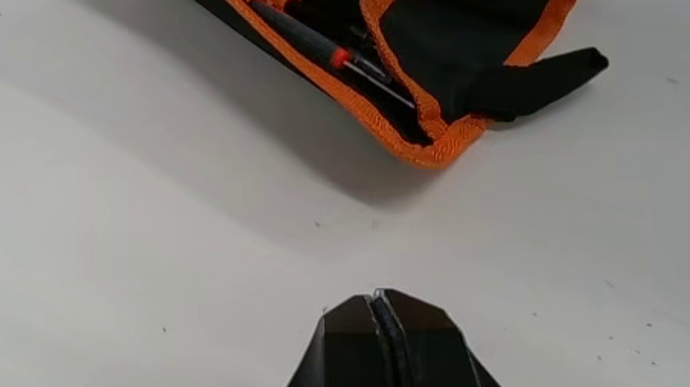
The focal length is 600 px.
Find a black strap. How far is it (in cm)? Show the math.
Pixel: (529, 78)
Endpoints: (528, 64), (538, 111)
Size in pixels = √((538 − 528)² + (111 − 64)²) = 48 px
Actual size ≈ 1.7 cm
Depth = focal length × actual size ÷ size in pixels = 600 × 1.7 ÷ 48 = 21.2 cm
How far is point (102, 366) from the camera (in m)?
0.16
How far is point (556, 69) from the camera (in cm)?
21.6
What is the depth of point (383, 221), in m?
0.19
